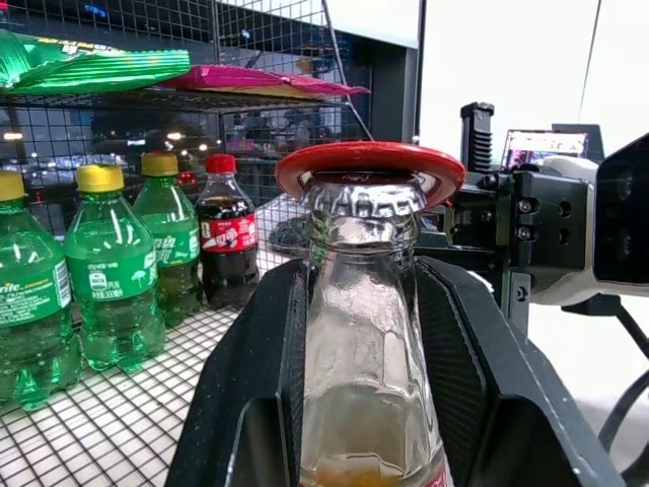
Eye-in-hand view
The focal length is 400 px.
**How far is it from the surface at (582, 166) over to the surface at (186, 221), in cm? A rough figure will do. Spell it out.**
thirty-one centimetres

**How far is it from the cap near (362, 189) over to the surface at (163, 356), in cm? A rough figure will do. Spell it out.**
thirty-one centimetres

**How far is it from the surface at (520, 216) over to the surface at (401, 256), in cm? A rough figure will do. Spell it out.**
eight centimetres

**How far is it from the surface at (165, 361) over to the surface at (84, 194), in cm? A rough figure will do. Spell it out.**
fifteen centimetres

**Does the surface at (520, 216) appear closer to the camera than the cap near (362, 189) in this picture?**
nope

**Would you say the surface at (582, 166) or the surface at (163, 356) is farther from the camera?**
the surface at (163, 356)

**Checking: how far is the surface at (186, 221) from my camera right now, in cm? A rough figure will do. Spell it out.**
thirty-seven centimetres

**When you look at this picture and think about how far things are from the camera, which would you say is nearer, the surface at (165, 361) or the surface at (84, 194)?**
the surface at (84, 194)

